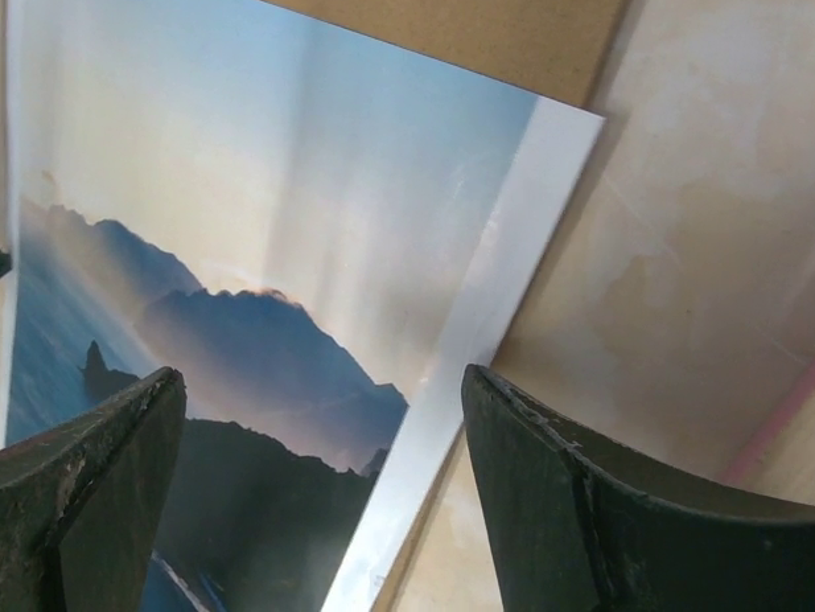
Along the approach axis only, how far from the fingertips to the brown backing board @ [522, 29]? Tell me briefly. Close to 5.3 centimeters.
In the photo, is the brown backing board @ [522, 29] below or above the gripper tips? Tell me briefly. The brown backing board @ [522, 29] appears above the gripper tips in the photo.
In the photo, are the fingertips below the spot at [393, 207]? Yes.
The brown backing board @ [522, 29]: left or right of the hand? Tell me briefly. Right, as far as I can tell.
